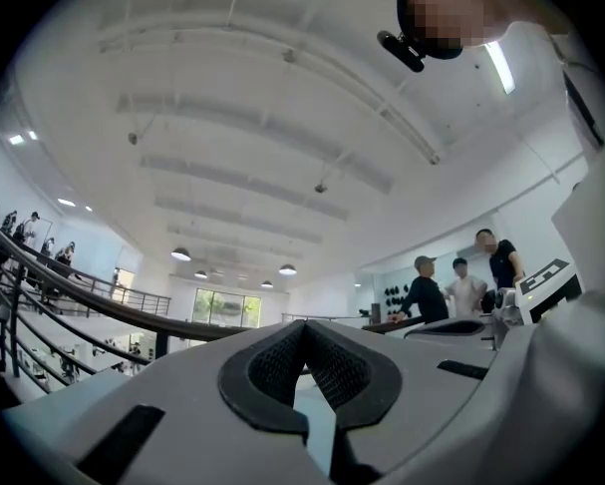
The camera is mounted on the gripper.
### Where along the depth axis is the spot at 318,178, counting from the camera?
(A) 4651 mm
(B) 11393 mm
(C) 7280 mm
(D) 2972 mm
D

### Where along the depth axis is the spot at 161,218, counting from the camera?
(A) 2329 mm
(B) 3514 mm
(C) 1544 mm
B

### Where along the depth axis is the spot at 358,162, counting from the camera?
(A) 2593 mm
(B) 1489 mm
A

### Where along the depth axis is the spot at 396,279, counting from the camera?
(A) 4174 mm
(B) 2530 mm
A

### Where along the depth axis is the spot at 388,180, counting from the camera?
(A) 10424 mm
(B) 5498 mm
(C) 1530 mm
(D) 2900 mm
D

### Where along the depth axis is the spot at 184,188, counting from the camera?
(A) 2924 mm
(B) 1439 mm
A

